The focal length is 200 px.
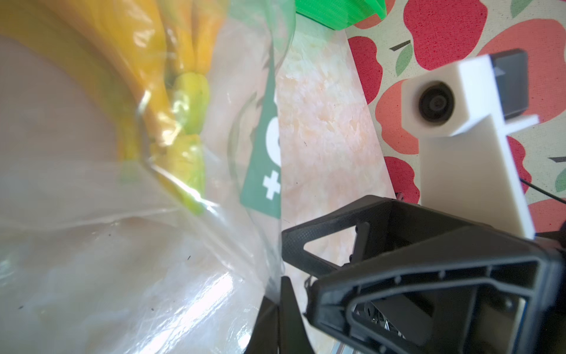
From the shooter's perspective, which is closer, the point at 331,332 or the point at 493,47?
the point at 331,332

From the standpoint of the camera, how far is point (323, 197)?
282 millimetres

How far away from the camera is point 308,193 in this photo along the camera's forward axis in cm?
25.7

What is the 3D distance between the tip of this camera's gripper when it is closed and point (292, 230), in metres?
0.031

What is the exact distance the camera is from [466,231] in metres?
0.080

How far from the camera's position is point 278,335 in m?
0.064

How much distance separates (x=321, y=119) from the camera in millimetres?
324

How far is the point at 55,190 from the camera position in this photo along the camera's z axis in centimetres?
10.2

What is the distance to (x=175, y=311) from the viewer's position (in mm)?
129

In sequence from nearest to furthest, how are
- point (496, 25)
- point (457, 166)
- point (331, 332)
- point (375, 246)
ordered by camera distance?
point (331, 332), point (457, 166), point (375, 246), point (496, 25)

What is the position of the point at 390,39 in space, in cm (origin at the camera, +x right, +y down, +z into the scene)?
(27.8, -31.8, 49.9)

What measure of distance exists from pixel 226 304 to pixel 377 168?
43.6 cm

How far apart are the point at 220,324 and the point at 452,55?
0.624 m

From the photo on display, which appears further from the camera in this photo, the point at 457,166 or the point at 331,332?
the point at 457,166

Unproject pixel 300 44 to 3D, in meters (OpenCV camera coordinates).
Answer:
(0.032, -0.198, 0.322)

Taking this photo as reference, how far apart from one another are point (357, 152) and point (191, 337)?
379mm

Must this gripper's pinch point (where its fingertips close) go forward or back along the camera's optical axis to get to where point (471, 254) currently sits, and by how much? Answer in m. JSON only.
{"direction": "back", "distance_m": 0.025}

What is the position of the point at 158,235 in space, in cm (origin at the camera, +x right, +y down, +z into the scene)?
(-8.1, 3.8, 13.1)

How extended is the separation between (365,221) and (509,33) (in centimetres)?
54.7

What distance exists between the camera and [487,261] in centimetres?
6.7

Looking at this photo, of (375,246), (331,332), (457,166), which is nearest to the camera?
(331,332)

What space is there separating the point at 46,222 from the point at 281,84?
0.800ft

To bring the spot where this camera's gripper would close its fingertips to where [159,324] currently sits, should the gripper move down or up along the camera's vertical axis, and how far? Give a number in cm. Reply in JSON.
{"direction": "down", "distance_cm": 3.7}

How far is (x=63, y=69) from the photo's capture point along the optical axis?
0.345ft

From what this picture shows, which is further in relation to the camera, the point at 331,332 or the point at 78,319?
the point at 78,319

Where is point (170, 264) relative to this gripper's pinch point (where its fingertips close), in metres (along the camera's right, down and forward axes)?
(-0.074, 0.006, 0.037)

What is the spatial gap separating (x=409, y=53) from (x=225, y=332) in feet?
2.052
